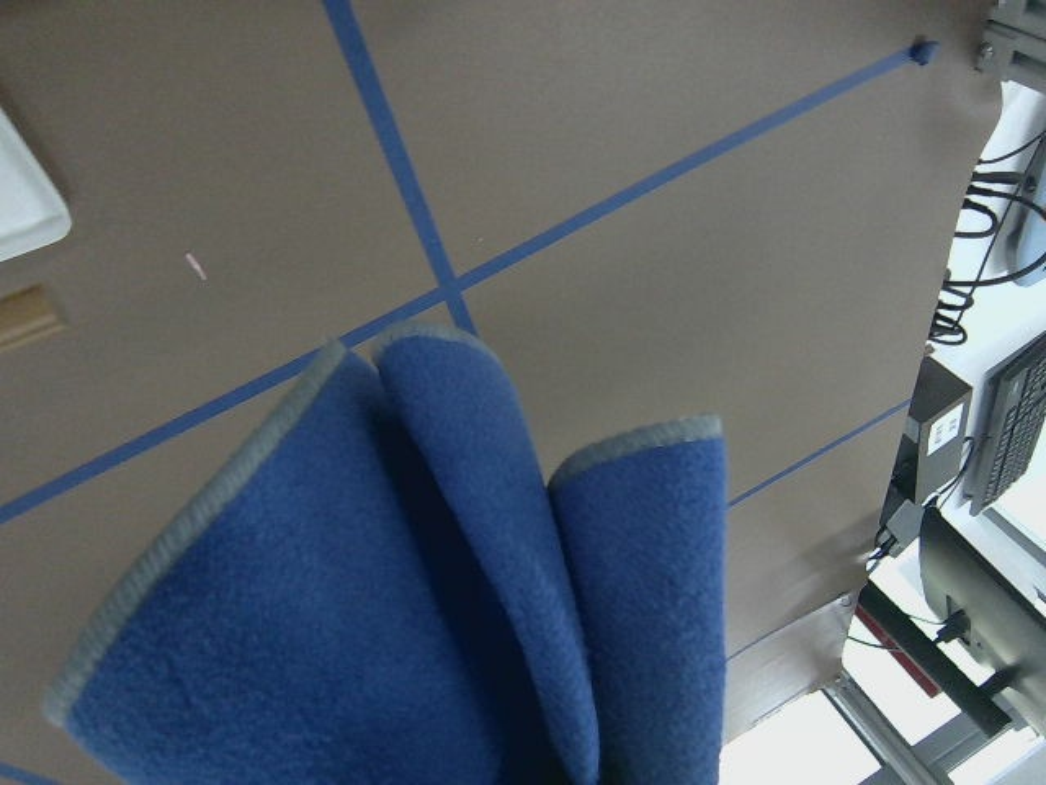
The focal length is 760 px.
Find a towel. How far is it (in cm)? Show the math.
Pixel: (376, 604)
Endpoints: (144, 553), (721, 553)
Apparent span = 721 − 144 = 577 px
Actual span ≈ 7.8 cm
Depth = focal length × actual span / apparent span = 760 × 7.8 / 577 = 10.3 cm
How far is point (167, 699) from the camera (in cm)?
9.5
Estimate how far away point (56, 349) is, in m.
0.332
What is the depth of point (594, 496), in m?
0.108
